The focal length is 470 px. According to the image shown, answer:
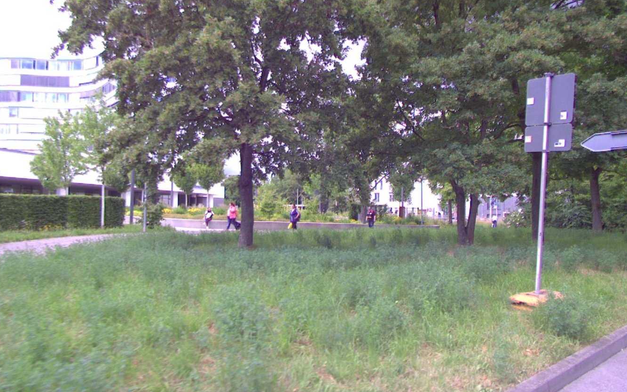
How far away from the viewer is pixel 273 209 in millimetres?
30537

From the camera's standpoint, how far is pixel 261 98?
9090mm

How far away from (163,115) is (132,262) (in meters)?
2.67

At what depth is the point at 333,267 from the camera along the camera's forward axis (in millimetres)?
8334

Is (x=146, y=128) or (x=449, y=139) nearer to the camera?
(x=146, y=128)

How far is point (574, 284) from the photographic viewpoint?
7.40 meters

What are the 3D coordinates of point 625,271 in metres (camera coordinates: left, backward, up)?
(-6.09, -9.49, -1.43)

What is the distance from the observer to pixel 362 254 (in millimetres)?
8999

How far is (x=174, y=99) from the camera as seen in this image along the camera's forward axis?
9.34m

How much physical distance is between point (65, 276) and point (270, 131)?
14.7 ft

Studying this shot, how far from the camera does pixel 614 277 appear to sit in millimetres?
8268

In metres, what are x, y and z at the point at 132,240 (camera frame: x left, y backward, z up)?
(4.76, -11.99, -1.13)

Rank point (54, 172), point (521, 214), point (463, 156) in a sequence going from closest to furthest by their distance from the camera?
point (463, 156) < point (54, 172) < point (521, 214)

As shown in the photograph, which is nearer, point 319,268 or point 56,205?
point 319,268

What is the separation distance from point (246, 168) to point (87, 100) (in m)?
13.3

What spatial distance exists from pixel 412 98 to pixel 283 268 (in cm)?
732

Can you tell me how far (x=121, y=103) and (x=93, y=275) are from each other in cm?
665

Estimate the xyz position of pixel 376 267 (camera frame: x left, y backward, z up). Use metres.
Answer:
(-1.12, -8.45, -1.24)

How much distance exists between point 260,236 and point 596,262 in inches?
356

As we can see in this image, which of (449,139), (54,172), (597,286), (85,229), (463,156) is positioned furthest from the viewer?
(54,172)

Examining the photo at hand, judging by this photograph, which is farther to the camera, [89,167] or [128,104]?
[89,167]

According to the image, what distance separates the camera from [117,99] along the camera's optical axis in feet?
38.7

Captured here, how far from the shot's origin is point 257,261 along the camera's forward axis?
8585 millimetres
